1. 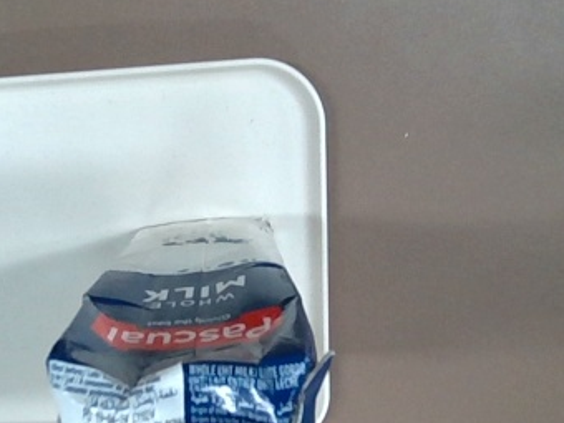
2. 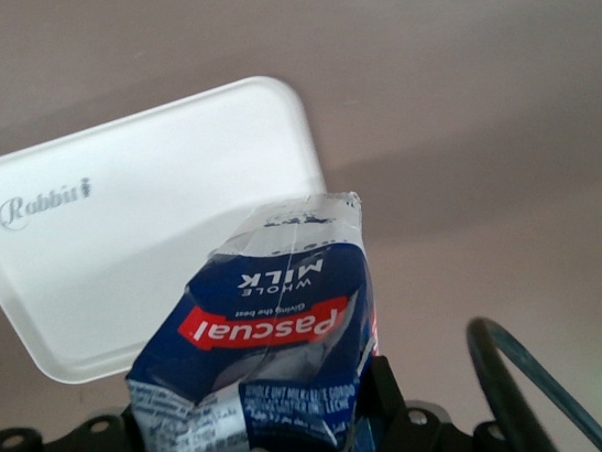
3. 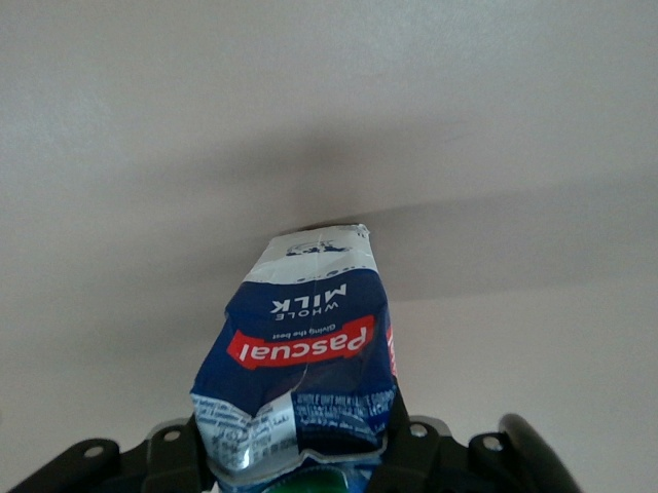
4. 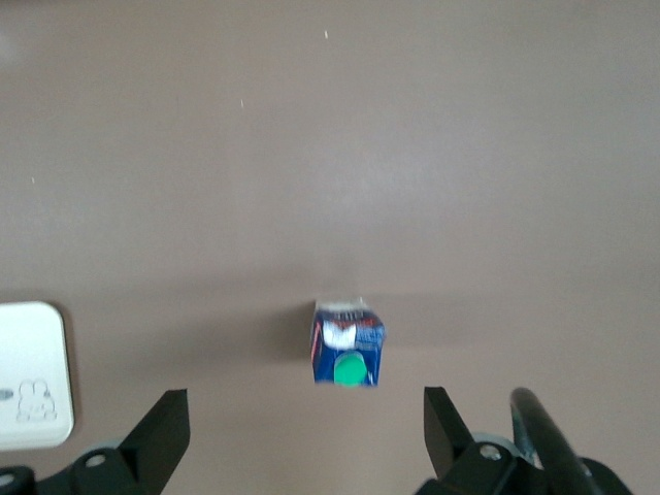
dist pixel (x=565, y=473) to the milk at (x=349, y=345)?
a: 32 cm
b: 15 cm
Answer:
a
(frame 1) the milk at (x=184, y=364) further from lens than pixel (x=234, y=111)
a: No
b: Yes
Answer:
a
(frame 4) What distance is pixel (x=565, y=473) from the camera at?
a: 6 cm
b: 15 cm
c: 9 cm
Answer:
c
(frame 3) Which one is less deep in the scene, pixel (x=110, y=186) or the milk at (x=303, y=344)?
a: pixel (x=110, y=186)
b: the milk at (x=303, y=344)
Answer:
b
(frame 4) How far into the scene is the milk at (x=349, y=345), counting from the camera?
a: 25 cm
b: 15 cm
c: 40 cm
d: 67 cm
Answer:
c
